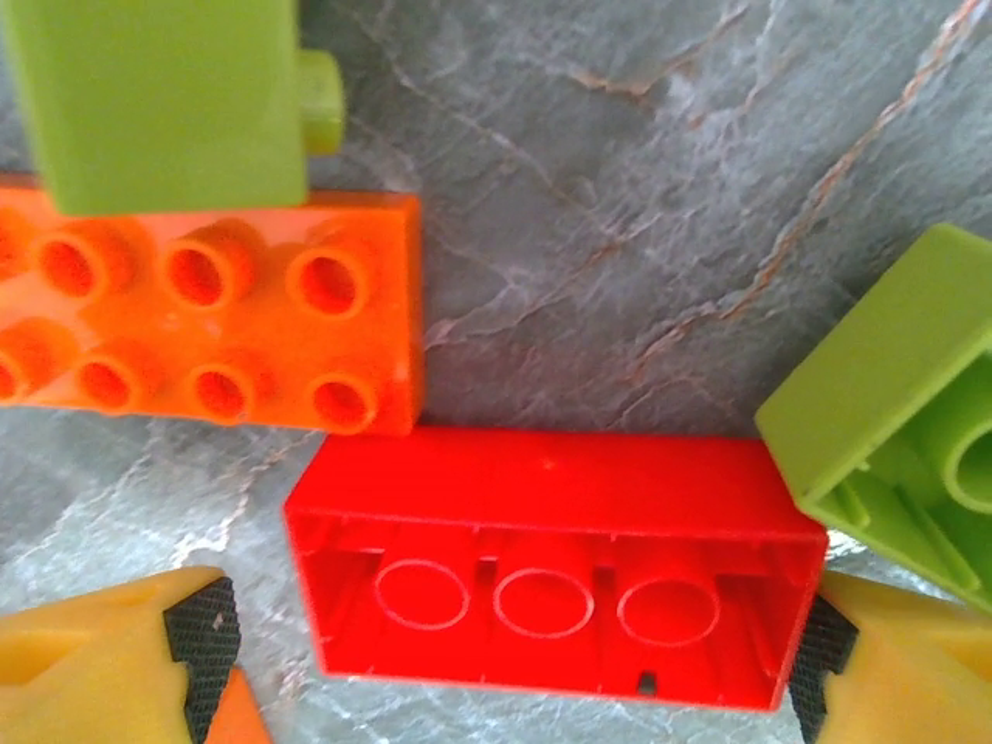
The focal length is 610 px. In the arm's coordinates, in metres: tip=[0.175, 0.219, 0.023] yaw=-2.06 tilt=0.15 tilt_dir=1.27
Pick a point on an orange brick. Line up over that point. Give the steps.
Orange brick: at (253, 316)
Where the gripper would land: (504, 594)
Gap right in the image ≈ -0.032 m
Gap up in the image ≈ 0.044 m
Image right, in the arm's axes = (cos(yaw), sin(yaw)) = (cos(-2.06), sin(-2.06)) = (-0.470, -0.883)
Image up, in the arm's axes = (-sin(yaw), cos(yaw)) = (0.883, -0.470)
Move = gap right · image right + gap up · image up = -0.032 · (-0.470, -0.883) + 0.044 · (0.883, -0.470) = (0.054, 0.008) m
New position = tip + move = (0.175, 0.219) + (0.054, 0.008) = (0.229, 0.227) m
Length of the move = √(0.054² + 0.008²) = 0.055 m
Lined up before moving (within 0.02 m)? 0.055 ≥ 0.02, so no
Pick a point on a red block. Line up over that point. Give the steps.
Red block: at (591, 564)
Where the gripper would land: (504, 594)
Gap right in the image ≈ 0.012 m
Gap up in the image ≈ 0.016 m
Image right, in the arm's axes = (cos(yaw), sin(yaw)) = (cos(-2.06), sin(-2.06)) = (-0.470, -0.883)
Image up, in the arm's axes = (-sin(yaw), cos(yaw)) = (0.883, -0.470)
Move = gap right · image right + gap up · image up = 0.012 · (-0.470, -0.883) + 0.016 · (0.883, -0.470) = (0.008, -0.018) m
New position = tip + move = (0.175, 0.219) + (0.008, -0.018) = (0.183, 0.201) m
Length of the move = √(0.008² + (-0.018)²) = 0.01970 m
Lined up before moving (within 0.02 m)? 0.01970 < 0.02, so yes
